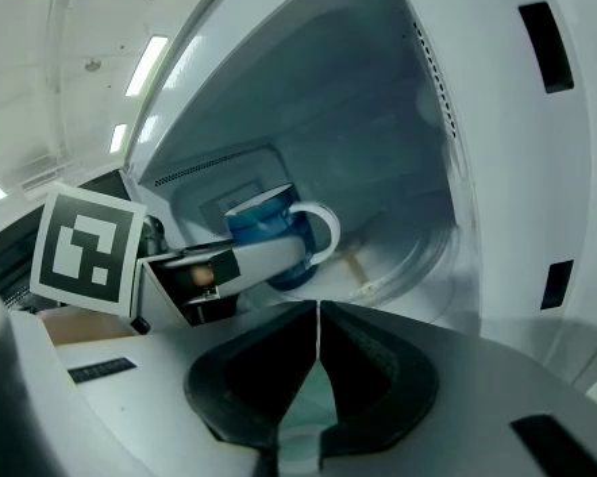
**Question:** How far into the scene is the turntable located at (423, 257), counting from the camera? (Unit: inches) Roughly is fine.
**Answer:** 6 in

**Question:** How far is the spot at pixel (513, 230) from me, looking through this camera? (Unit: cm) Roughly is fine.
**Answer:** 4 cm

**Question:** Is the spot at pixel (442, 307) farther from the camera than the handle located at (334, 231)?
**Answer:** Nope

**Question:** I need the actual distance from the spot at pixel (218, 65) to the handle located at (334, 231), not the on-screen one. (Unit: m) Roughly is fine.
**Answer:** 0.13 m

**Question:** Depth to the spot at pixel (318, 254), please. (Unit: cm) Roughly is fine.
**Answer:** 18 cm

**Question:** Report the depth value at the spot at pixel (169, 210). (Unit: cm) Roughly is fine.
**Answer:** 23 cm

